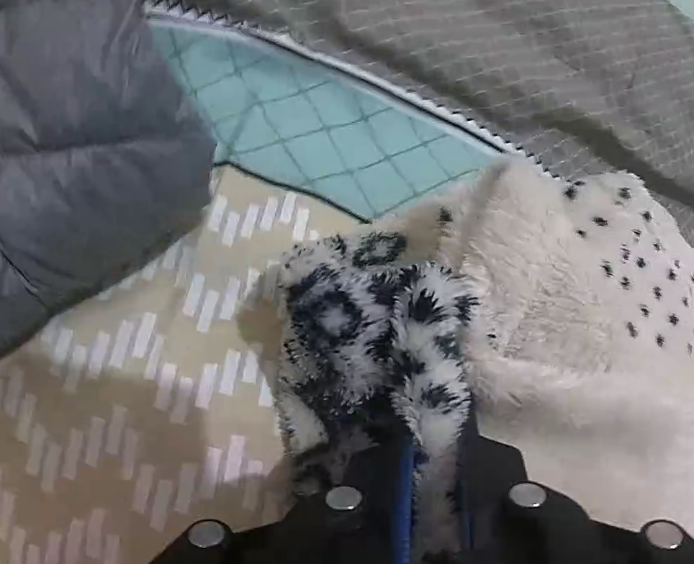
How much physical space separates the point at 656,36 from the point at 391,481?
15.64 inches

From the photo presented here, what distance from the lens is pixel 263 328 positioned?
154 mm

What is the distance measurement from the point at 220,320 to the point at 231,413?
3.3cm

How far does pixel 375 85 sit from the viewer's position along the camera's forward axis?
0.754 ft

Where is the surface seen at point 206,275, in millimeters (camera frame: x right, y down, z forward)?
(-51, -2, 156)

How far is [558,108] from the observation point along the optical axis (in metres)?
0.254

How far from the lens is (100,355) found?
130 mm

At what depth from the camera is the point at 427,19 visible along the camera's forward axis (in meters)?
0.230

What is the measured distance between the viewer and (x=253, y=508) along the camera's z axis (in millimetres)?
123

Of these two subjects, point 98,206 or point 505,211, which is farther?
point 505,211

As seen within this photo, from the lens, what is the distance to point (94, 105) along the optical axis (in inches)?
3.76

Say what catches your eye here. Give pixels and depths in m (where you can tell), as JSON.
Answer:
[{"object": "grey puffer jacket", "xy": [1, 137]}, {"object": "beige chevron blanket", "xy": [73, 424], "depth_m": 0.116}, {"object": "cream fleece sweater", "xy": [592, 309]}]

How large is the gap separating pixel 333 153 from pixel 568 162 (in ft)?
0.562

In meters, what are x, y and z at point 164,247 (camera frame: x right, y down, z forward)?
(-0.068, -0.013, 0.154)

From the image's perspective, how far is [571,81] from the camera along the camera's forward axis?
253 mm

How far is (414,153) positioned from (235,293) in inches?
4.88

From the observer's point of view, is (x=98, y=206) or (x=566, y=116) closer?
(x=98, y=206)

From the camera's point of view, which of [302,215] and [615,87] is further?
[615,87]
